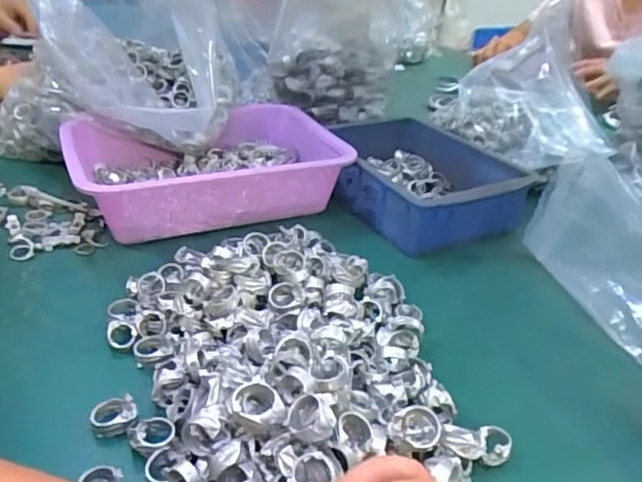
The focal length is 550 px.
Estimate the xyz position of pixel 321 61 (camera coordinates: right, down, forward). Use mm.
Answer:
(1, -246, 760)

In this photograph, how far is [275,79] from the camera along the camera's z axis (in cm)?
79.0

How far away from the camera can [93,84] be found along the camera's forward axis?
598 mm

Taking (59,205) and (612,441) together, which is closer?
(612,441)

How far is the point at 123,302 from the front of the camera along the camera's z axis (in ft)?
1.547

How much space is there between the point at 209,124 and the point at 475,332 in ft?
1.218

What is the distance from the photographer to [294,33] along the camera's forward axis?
2.481 ft

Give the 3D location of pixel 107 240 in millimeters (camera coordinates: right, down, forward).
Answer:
(-223, 0, 577)

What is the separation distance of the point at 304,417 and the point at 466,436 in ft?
0.351

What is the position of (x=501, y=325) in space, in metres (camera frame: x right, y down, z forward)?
(0.168, 0.079, 0.515)

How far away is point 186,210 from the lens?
604 mm

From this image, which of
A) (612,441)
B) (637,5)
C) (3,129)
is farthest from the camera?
(637,5)

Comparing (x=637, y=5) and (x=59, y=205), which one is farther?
(x=637, y=5)

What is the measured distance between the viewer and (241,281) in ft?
1.495

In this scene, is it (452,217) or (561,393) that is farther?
(452,217)

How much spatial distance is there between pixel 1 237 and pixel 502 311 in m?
0.509

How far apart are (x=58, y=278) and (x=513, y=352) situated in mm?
421

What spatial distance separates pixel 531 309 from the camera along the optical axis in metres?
0.541

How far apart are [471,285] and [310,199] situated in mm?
206

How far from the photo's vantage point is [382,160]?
30.62 inches

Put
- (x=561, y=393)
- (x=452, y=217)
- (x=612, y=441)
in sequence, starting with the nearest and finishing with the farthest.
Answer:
(x=612, y=441)
(x=561, y=393)
(x=452, y=217)

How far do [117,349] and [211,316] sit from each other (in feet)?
0.255

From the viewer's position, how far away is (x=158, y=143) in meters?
0.668
